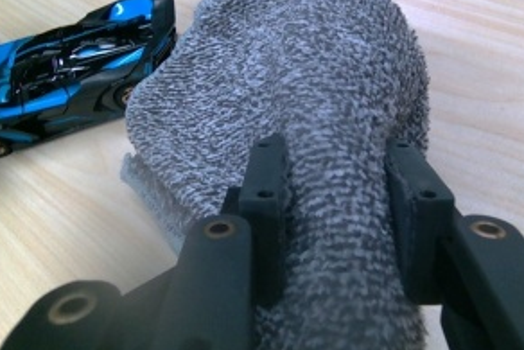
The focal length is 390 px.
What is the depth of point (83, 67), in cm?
19.9
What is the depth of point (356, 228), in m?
0.077
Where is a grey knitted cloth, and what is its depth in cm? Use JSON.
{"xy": [295, 63], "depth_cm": 11.3}
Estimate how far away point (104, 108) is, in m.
0.204
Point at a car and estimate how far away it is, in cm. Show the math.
Position in the image: (49, 83)
Edges: (44, 33), (87, 126)
Size in the image = sqrt((87 - 44)^2 + (126 - 33)^2) = 102 px
Physical size ≈ 5.5 cm
Distance from the camera = focal length * physical size / size in the image = 390 * 5.5 / 102 = 21.0 cm
